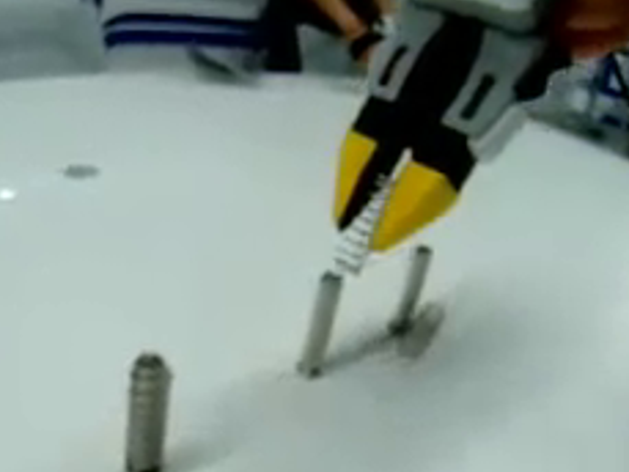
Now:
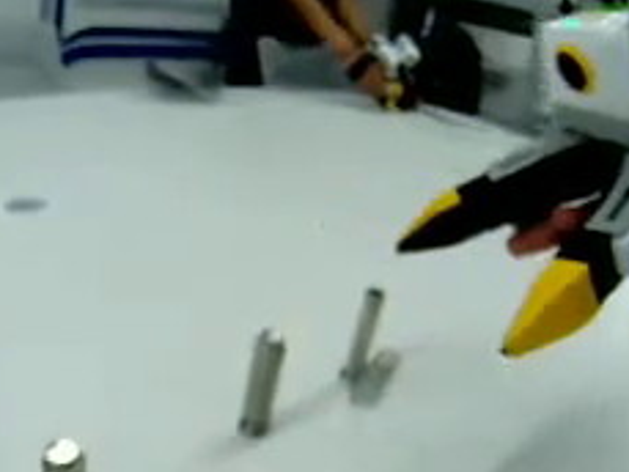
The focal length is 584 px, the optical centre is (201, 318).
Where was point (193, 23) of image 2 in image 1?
[231, 11]
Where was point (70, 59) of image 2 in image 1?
[111, 42]
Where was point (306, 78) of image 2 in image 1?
[342, 66]
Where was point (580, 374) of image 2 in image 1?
[610, 343]
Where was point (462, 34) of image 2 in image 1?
hidden
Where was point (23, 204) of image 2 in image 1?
[78, 170]
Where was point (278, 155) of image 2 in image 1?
[320, 135]
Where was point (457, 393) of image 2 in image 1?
[496, 351]
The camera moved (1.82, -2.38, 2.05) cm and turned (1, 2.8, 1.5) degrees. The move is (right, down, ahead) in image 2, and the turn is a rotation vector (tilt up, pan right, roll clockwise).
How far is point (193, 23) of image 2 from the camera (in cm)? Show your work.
In image 1: (231, 11)
Lens distortion: too large to triangulate
Depth by eye ~ 248.1 cm
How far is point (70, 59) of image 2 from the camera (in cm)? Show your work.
In image 1: (111, 42)
Lens distortion: too large to triangulate
Depth by eye ~ 219.0 cm
